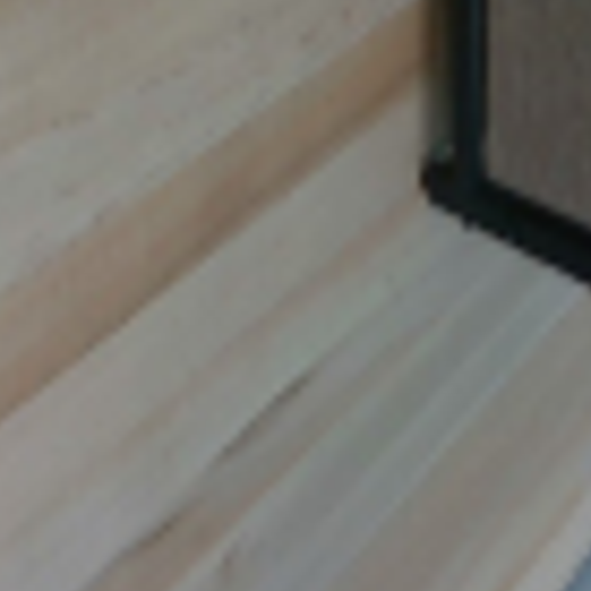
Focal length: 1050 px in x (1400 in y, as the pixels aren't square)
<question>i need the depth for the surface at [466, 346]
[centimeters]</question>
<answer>62.3 cm</answer>
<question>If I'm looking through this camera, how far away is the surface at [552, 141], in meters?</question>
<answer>0.497 m</answer>
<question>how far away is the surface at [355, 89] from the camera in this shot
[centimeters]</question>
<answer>49.9 cm</answer>
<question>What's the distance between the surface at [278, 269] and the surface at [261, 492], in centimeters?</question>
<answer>8.5 cm</answer>
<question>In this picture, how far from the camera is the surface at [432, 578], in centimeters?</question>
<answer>64.8 cm</answer>
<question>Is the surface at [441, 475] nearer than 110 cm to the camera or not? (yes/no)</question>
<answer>Yes</answer>
